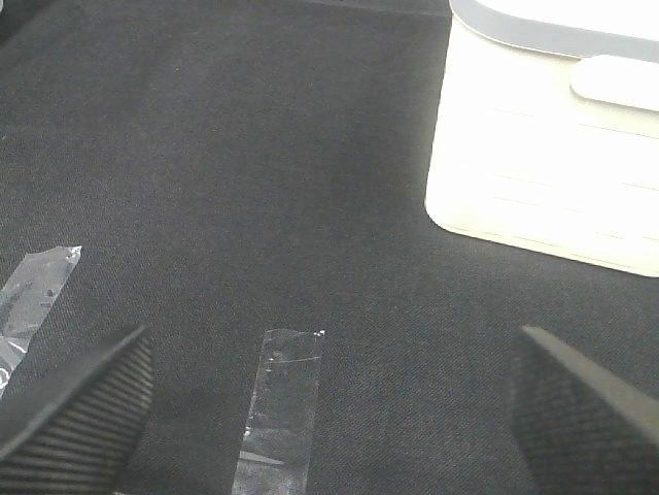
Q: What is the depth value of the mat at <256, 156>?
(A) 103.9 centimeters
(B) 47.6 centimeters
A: B
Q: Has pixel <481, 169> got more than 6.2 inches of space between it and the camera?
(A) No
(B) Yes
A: B
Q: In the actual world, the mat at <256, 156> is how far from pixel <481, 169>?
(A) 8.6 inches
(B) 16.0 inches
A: A
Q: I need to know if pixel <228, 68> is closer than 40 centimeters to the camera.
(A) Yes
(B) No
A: B
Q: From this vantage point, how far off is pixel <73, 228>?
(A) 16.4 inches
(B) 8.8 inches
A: A
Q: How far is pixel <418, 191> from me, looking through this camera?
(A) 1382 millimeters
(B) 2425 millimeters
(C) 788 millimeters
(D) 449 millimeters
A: D
